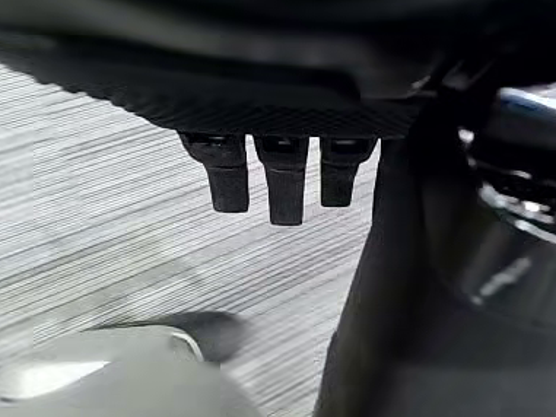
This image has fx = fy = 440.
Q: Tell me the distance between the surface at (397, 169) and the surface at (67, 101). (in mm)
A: 660 millimeters
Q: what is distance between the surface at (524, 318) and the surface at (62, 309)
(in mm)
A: 615 millimeters
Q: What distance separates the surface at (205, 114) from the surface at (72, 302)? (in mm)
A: 580 millimeters
